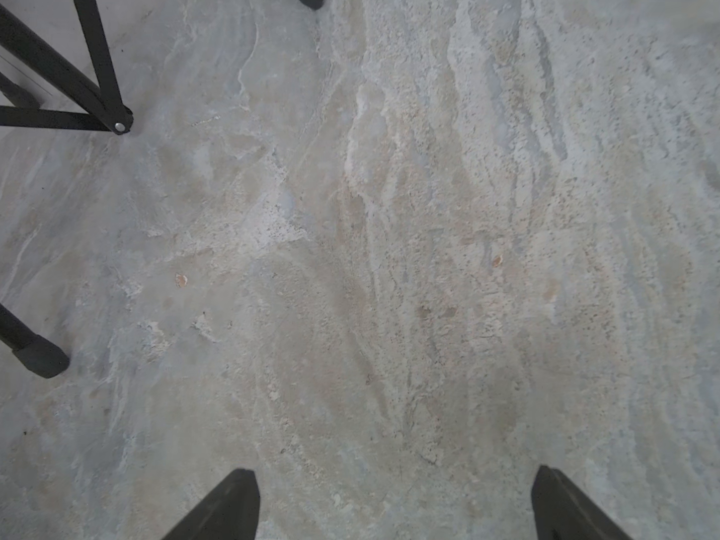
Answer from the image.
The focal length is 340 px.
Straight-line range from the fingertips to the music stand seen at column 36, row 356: 10 inches.
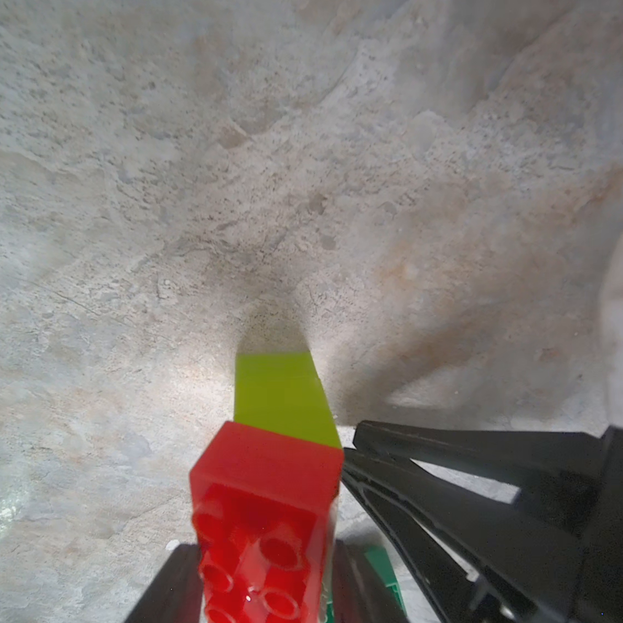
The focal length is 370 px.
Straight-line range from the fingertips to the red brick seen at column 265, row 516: 1 inch.
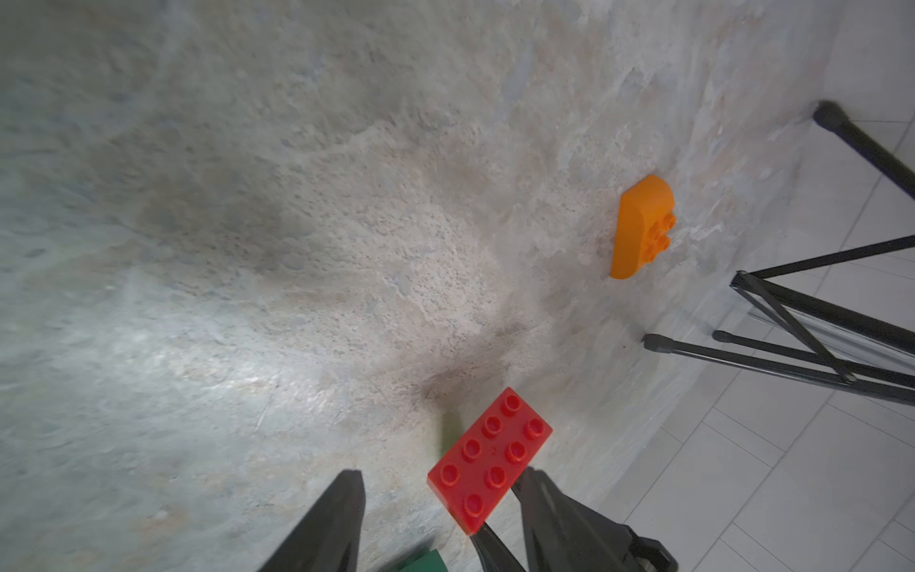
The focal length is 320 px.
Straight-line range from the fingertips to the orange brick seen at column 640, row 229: 7 inches.
